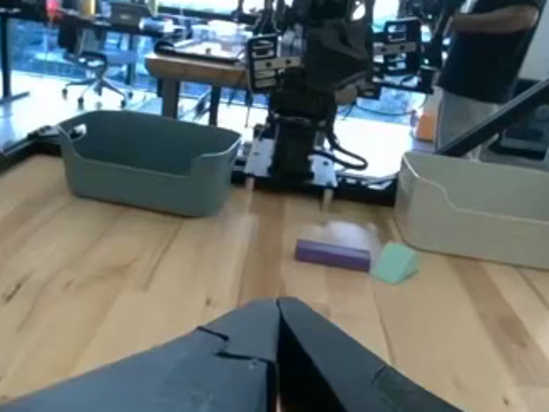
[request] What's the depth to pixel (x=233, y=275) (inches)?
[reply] Measured from the camera, pixel (x=233, y=275) is 19.4 in away.
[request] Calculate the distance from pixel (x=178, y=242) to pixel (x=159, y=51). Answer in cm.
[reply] Measured in 3D, the distance from pixel (x=178, y=242) to pixel (x=159, y=51) is 171.3 cm.
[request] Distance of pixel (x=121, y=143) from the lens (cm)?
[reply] Pixel (x=121, y=143) has a depth from the camera of 70.4 cm.
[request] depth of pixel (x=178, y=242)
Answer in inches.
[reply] In this image, the depth of pixel (x=178, y=242) is roughly 21.4 in.
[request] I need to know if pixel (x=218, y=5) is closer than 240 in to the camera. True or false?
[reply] true
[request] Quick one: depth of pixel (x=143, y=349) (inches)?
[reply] From where the picture was taken, pixel (x=143, y=349) is about 14.6 in away.
